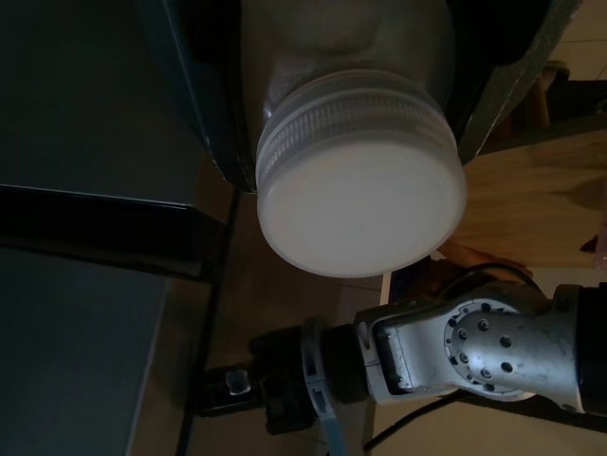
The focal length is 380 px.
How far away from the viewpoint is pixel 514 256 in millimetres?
849

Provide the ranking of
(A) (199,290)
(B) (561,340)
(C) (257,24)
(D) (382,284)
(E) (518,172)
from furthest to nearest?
1. (D) (382,284)
2. (E) (518,172)
3. (A) (199,290)
4. (B) (561,340)
5. (C) (257,24)

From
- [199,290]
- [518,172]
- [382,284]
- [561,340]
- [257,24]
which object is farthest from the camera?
[382,284]

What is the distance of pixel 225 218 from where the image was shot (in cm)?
29.0

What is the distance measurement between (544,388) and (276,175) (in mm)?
200

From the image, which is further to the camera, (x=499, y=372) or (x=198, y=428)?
(x=198, y=428)

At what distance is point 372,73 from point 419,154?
0.66 inches

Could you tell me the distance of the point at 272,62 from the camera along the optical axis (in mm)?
67

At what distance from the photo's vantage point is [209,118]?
2.73 inches

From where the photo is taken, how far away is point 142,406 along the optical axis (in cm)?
21.9

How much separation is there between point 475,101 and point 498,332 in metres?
0.168

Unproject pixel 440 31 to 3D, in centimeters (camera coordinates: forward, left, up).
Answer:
(6.5, -2.4, 3.5)

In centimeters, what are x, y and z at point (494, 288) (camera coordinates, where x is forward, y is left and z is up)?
(21.4, -10.9, -3.1)

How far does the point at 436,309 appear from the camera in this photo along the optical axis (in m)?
0.226

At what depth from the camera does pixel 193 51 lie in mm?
60

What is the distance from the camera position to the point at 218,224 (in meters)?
0.282

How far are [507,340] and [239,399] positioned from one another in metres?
0.167

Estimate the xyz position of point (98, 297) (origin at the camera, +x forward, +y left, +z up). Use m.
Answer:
(0.244, 0.134, -0.042)

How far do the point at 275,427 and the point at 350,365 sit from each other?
0.062 meters

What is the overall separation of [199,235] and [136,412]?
0.375 feet

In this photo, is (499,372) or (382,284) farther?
(382,284)

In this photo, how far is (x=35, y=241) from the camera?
0.963ft
